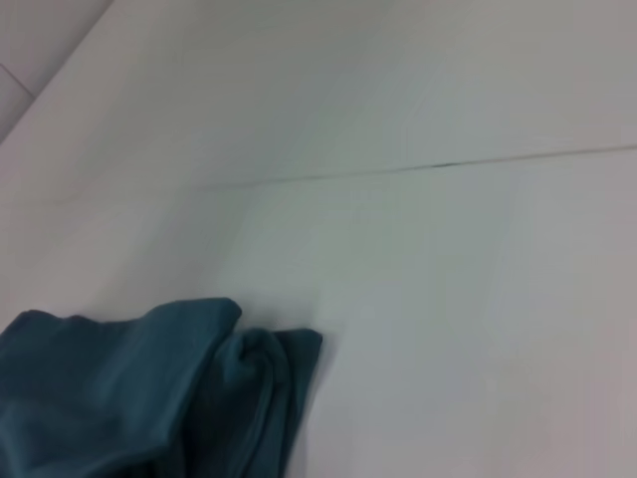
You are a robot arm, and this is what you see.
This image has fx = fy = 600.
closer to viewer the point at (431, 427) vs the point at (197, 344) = the point at (431, 427)
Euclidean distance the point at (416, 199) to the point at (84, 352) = 254 mm
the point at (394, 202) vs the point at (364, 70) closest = the point at (394, 202)
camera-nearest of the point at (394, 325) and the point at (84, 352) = the point at (394, 325)
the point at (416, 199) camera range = 404 mm
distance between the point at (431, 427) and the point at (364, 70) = 335 mm
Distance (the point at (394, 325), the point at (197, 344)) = 120 mm
